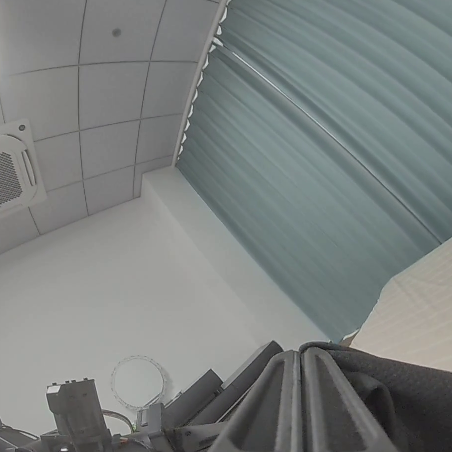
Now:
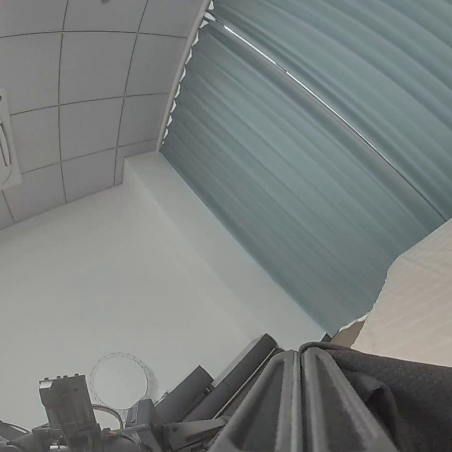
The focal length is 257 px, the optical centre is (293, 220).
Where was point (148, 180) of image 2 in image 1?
[164, 195]
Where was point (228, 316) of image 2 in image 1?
[238, 323]
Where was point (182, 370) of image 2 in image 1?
[194, 374]
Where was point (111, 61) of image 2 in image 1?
[126, 88]
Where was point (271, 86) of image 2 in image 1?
[277, 111]
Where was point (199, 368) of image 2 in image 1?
[210, 372]
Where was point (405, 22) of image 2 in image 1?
[401, 51]
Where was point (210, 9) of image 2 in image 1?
[218, 34]
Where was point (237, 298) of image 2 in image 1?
[246, 307]
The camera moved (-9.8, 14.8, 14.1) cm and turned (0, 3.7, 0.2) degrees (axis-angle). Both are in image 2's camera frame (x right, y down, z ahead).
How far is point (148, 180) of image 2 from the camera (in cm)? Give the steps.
In image 1: (164, 195)
Lens distortion: too large to triangulate
Estimated depth ≈ 254.8 cm
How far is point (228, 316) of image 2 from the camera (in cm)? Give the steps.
In image 1: (238, 323)
Lens distortion: too large to triangulate
Estimated depth ≈ 244.9 cm
